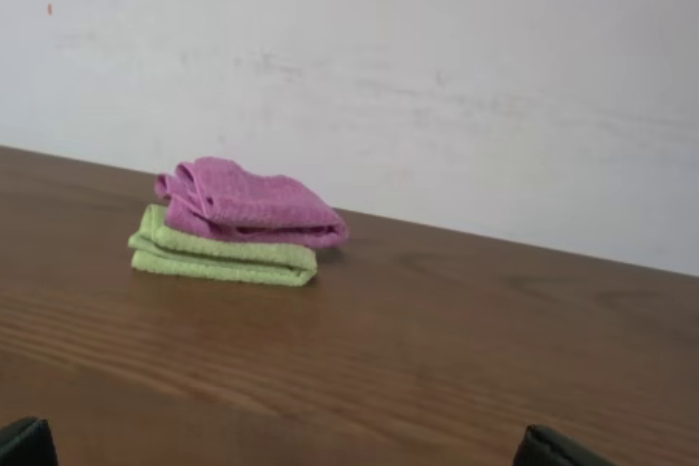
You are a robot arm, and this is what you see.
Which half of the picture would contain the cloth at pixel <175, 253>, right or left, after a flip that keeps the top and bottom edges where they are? right
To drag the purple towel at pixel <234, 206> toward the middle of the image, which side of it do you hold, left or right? right
